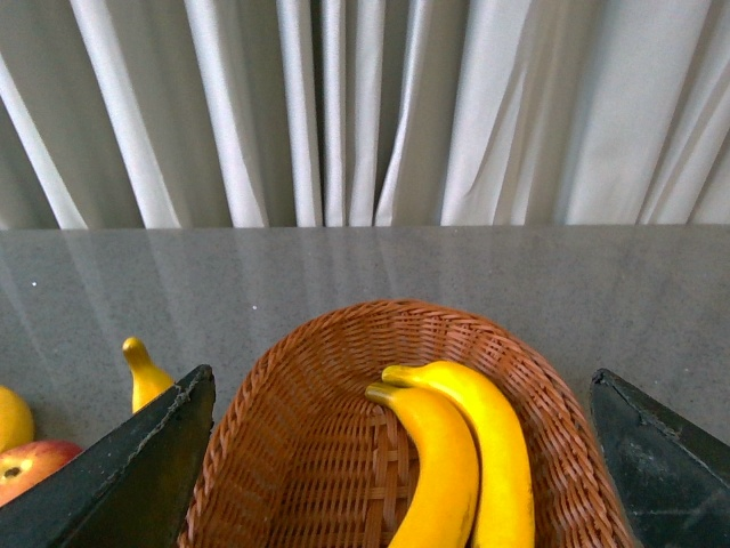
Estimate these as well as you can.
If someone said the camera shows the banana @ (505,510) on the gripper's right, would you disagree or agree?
agree
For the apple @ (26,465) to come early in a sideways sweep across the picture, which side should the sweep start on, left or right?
left
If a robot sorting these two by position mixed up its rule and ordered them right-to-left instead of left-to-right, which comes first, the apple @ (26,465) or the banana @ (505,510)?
the banana
